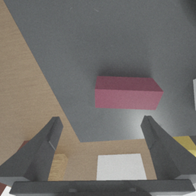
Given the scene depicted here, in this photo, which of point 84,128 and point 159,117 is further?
point 84,128

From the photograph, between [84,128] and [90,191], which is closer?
[90,191]

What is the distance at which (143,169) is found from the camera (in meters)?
1.71

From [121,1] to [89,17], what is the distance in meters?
0.05

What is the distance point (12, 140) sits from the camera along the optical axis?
1.91 m

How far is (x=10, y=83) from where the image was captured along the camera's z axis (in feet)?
3.88

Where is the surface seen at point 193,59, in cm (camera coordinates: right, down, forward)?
(16.5, -6.7, 17.0)

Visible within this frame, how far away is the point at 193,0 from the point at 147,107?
15.7cm

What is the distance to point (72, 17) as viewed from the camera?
150mm

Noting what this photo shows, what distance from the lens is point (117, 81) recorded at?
183 millimetres

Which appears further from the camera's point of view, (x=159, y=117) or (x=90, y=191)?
(x=159, y=117)

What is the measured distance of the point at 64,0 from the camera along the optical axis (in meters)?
0.14

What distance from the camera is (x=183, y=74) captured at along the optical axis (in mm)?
187

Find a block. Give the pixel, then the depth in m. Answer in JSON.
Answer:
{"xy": [127, 93], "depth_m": 0.162}

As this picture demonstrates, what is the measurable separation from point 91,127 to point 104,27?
0.796 feet

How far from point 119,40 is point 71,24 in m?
0.08

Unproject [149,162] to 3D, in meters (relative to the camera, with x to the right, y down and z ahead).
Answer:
(1.105, 1.377, 2.126)

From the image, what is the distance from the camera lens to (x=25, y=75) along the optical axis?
1.11m
